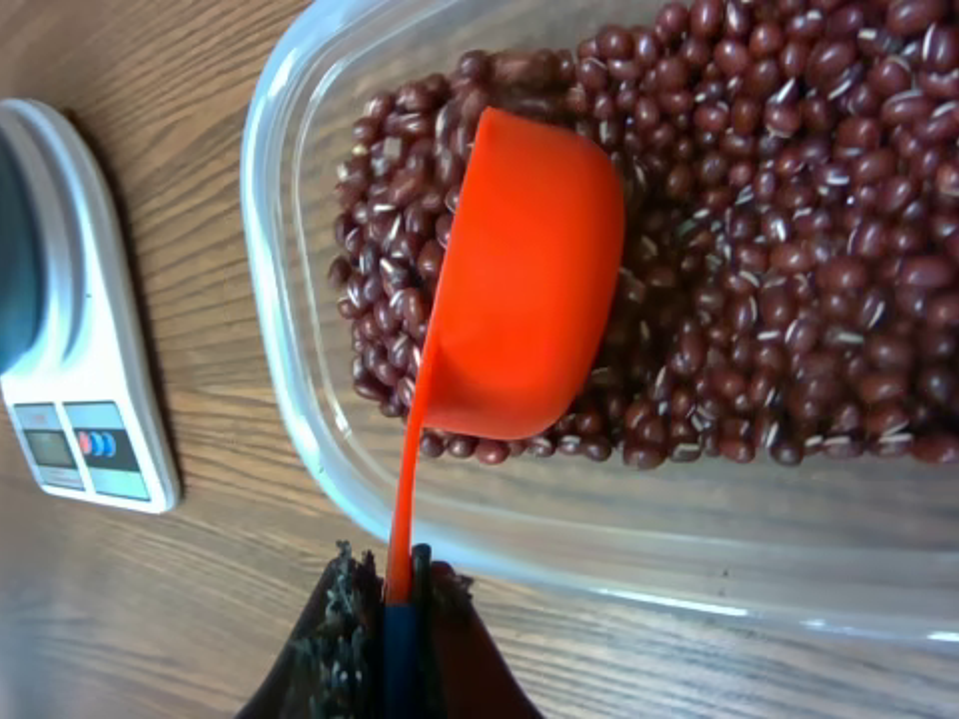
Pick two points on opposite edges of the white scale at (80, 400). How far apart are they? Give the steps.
Physical size ≈ 21.4 cm
Opposite edges: (12, 100), (105, 503)
Size in the image = √((105 − 12)² + (503 − 100)²) = 414 px
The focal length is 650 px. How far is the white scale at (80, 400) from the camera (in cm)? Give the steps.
Distance from the camera = focal length × physical size ÷ size in the image = 650 × 21.4 ÷ 414 = 33.6 cm
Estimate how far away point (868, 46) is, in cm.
11.1
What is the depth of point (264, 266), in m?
0.148
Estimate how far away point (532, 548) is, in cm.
20.7
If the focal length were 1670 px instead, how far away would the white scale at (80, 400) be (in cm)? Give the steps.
Distance from the camera = focal length × physical size ÷ size in the image = 1670 × 21.4 ÷ 414 = 86.3 cm
